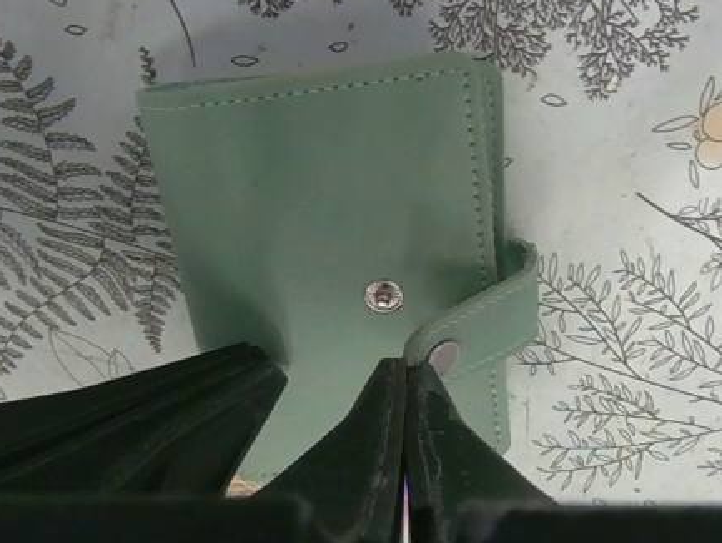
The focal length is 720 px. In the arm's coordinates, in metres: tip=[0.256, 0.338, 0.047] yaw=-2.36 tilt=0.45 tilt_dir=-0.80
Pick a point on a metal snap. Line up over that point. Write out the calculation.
Metal snap: at (381, 292)
Going straight down, the gripper lands at: (407, 325)
Offset right in the picture ≈ -0.006 m
Offset up in the picture ≈ 0.008 m
Picture right, in the arm's axes = (cos(yaw), sin(yaw)) = (cos(-2.36), sin(-2.36)) = (-0.710, -0.704)
Picture up, in the arm's axes = (-sin(yaw), cos(yaw)) = (0.704, -0.710)
Move = offset right × picture right + offset up × picture up = -0.006 × (-0.710, -0.704) + 0.008 × (0.704, -0.710) = (0.010, -0.001) m
New position = tip + move = (0.256, 0.338) + (0.010, -0.001) = (0.266, 0.337) m
Length of the move = √(0.010² + (-0.001)²) = 0.010 m
Lined up before the move (within 0.02 m)? 0.010 < 0.02, so yes
